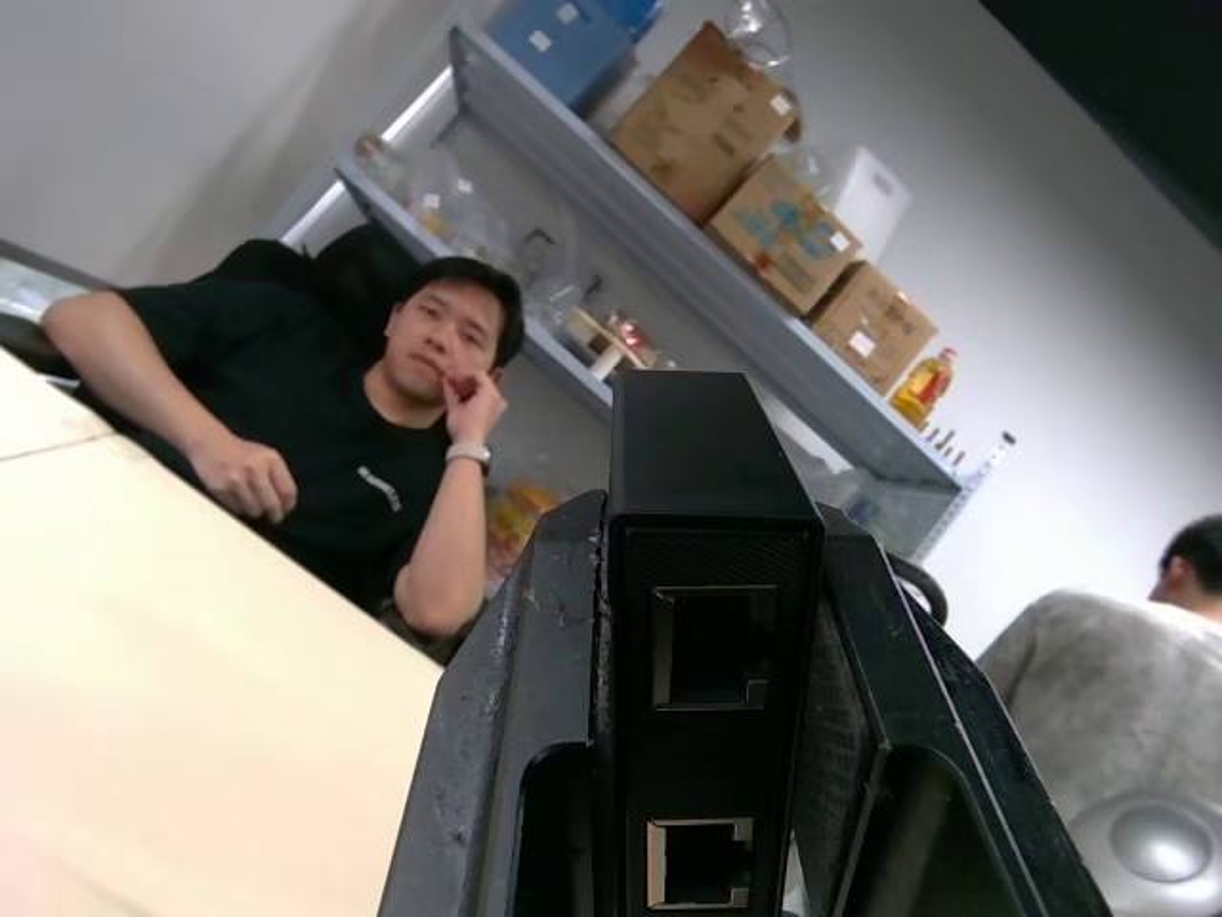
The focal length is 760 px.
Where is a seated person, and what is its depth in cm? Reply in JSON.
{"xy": [365, 438], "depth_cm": 109.3}
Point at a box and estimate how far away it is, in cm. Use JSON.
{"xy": [713, 478], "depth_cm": 8.0}
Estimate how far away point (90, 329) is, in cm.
88.1
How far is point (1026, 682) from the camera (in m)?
1.142
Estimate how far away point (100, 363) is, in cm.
87.1
